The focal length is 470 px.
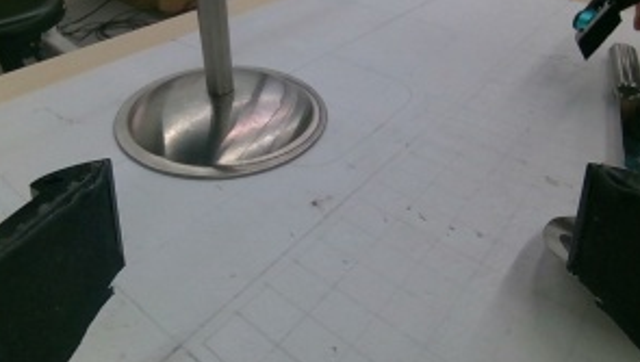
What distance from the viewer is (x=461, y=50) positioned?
1.447 ft

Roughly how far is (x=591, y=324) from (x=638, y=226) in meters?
0.17

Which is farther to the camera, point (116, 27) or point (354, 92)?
point (116, 27)

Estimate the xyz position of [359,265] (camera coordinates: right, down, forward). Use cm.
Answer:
(1.9, 4.1, 23.6)

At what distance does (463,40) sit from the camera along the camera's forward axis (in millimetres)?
463

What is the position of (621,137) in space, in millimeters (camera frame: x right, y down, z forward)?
(212, -31, 339)

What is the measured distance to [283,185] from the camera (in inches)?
11.03

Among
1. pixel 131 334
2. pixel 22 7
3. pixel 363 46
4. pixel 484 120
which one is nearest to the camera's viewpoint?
pixel 131 334

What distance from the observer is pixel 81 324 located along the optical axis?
75mm

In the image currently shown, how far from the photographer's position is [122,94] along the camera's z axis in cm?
35.2

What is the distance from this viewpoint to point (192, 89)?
13.58 inches

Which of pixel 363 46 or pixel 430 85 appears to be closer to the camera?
pixel 430 85

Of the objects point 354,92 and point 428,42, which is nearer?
point 354,92

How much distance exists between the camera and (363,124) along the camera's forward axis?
334 mm

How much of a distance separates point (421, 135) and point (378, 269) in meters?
0.13

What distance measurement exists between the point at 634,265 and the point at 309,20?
0.45 metres

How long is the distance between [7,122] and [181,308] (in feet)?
0.70

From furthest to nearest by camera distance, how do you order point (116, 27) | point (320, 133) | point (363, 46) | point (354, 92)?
1. point (116, 27)
2. point (363, 46)
3. point (354, 92)
4. point (320, 133)

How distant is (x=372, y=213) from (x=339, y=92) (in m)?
0.14

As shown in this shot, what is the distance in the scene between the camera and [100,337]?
7.75 inches

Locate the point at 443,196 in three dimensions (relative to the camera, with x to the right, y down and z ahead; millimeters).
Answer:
(72, 8, 280)

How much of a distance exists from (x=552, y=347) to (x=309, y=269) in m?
0.11

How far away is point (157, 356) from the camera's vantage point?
7.58 inches
